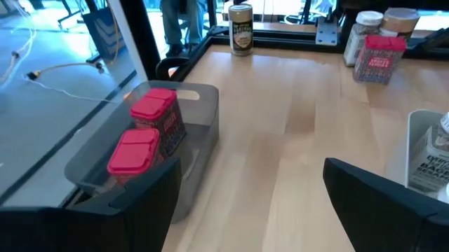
| the grey tray @ (86, 172) left-right relation to gripper | left |
| the grey tray @ (86, 172) offset from fingertips along pointing direction (m) | 0.145 |
| the grey tray @ (86, 172) above/below tool axis (wrist cam) (m; count down as positive) | +0.090 |
